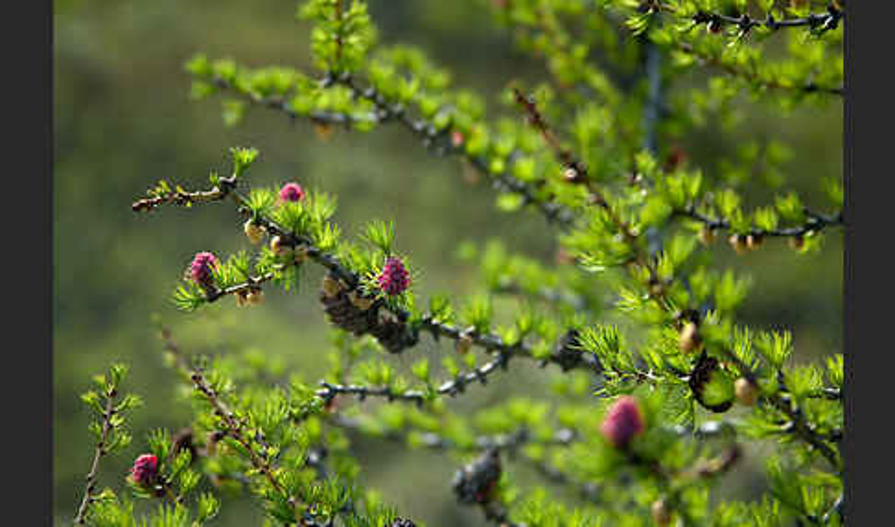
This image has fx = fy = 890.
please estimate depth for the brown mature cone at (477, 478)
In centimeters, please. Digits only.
39.1
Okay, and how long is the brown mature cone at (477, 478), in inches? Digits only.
1.1
